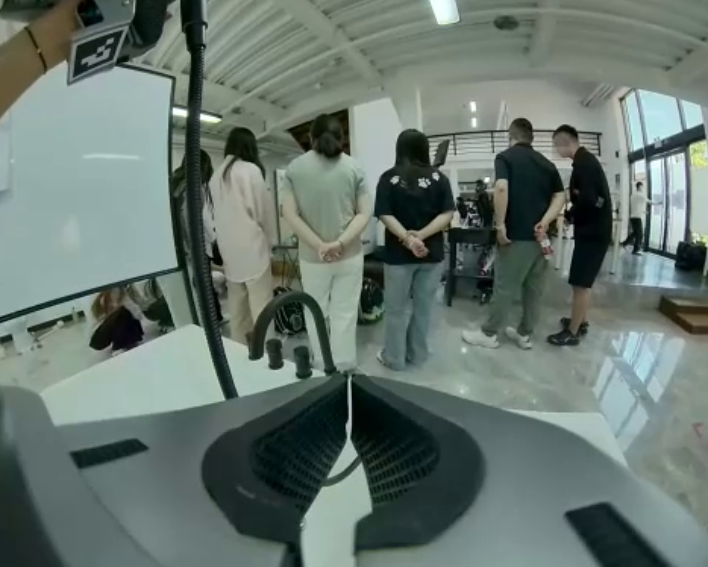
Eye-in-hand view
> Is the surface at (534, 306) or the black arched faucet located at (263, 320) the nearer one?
black arched faucet located at (263, 320)
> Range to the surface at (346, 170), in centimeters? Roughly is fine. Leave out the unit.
102
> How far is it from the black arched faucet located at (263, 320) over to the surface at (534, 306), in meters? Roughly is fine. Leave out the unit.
1.85
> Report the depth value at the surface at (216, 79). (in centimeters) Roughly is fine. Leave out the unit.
186
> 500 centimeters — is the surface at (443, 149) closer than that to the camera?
yes
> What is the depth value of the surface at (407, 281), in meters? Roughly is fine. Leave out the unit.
1.25
